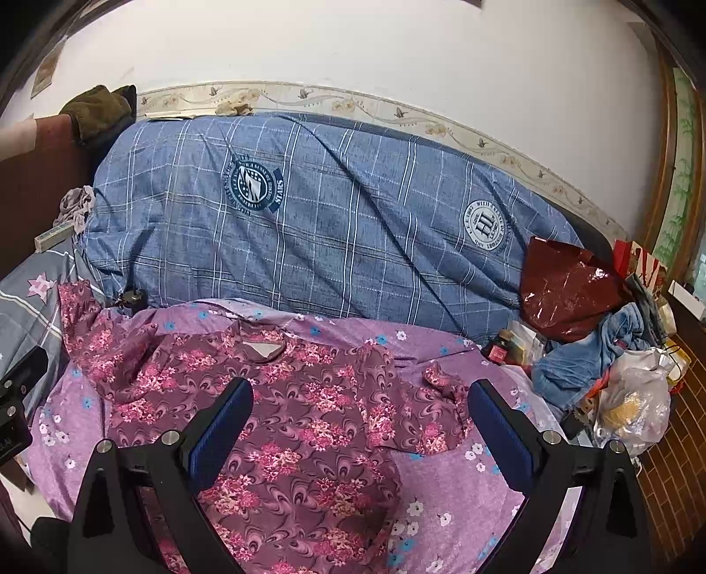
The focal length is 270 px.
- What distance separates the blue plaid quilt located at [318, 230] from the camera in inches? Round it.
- Approx. 21 in.
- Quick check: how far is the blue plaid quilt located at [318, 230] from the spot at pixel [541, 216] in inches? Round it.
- Approx. 24 in.
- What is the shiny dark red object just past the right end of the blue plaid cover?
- It looks like a dark red plastic bag.
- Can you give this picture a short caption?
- Floral garment spread out on a bed
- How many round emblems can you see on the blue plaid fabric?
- Two emblems
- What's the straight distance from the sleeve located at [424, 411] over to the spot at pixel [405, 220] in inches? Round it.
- Approx. 15 in.
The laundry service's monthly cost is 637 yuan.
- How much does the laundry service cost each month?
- The laundry service costs 637 yuan each month.
